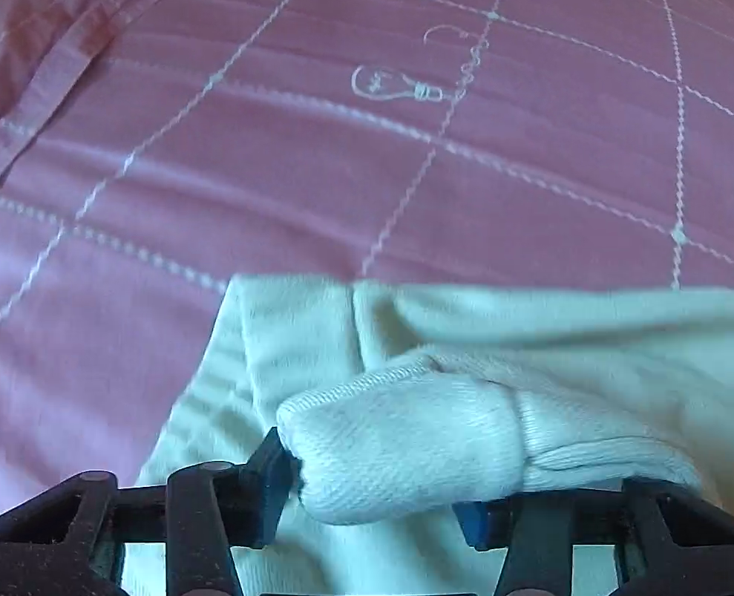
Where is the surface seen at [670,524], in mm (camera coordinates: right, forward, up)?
(54, 81, -40)

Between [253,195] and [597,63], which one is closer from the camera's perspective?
[253,195]

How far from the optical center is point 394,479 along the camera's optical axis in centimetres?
9.8

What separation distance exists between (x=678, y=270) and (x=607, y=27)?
0.761ft

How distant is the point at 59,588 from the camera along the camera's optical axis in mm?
57

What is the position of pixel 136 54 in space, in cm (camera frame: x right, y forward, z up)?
(-16.3, 34.3, 17.3)

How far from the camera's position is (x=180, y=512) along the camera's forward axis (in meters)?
0.082

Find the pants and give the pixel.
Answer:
(407, 450)

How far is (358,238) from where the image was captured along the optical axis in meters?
0.261

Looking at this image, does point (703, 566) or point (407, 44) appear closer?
point (703, 566)

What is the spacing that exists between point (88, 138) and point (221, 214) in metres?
0.115

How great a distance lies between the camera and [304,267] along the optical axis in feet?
0.817

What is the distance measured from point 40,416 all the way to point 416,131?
24.3 cm

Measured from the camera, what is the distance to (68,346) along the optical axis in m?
0.218

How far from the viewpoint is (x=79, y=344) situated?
0.219 metres

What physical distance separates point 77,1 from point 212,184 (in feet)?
0.757

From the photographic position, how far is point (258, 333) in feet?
0.620

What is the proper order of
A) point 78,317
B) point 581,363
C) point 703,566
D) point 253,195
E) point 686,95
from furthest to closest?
1. point 686,95
2. point 253,195
3. point 78,317
4. point 581,363
5. point 703,566
